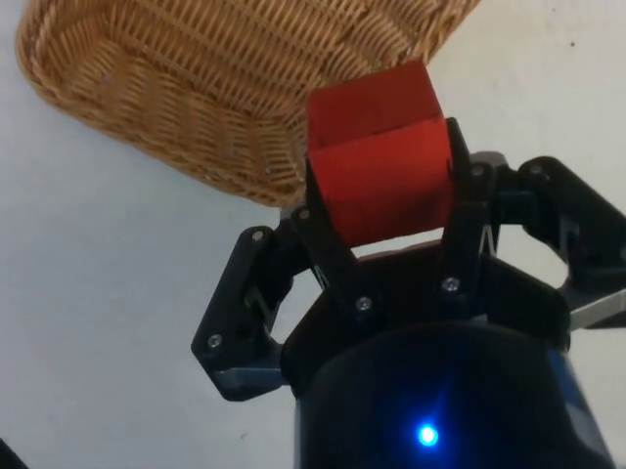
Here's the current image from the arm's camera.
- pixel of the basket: (225, 78)
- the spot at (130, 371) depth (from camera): 56.2 cm
